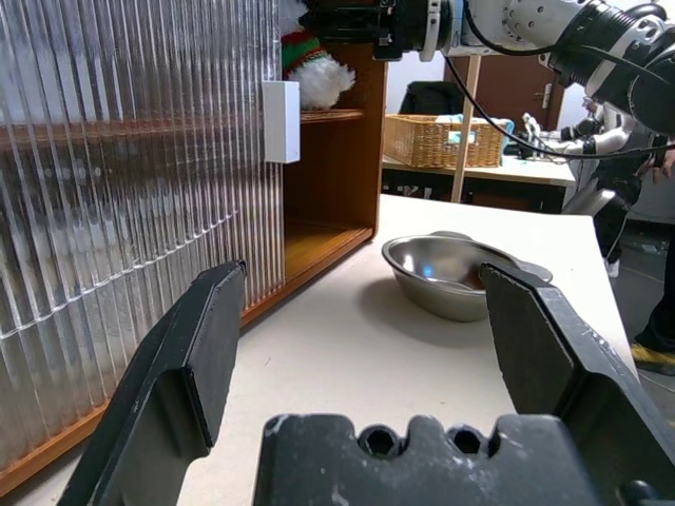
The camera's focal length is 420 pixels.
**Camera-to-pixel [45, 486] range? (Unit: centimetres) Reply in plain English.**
It's 20.8 cm away.

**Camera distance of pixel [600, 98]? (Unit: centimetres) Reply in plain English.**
The depth is 34.2 cm.

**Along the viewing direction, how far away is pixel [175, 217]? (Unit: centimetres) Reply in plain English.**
Roughly 26.7 cm from the viewpoint.

